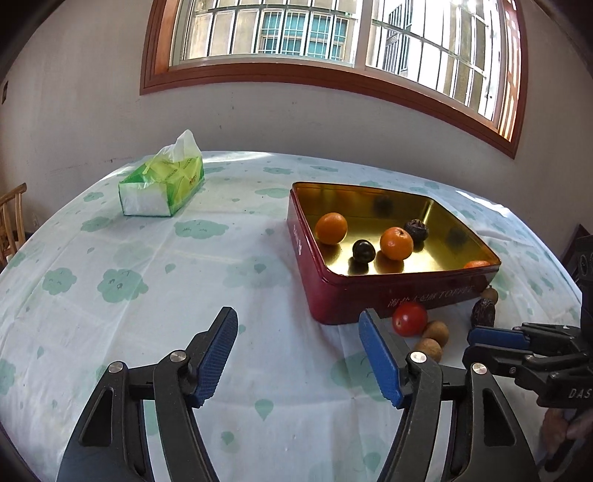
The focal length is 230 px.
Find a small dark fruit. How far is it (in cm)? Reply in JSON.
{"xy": [363, 250], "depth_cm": 22.8}
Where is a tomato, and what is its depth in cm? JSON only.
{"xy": [410, 317], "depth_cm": 15.3}
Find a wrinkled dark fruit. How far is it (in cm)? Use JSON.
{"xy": [484, 312], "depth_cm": 16.0}
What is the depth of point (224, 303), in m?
0.176
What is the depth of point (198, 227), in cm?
26.1
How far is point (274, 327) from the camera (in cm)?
16.5
